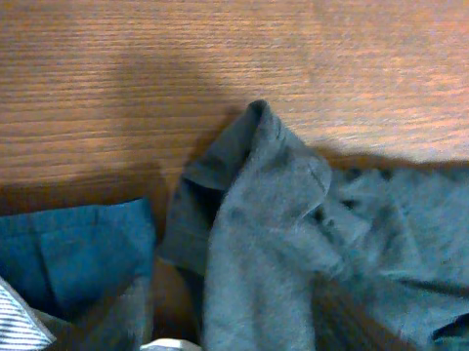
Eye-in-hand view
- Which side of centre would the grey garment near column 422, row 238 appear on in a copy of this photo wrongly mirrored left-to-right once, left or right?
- Left.
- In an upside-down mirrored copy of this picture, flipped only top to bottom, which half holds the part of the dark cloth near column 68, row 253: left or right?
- Left.
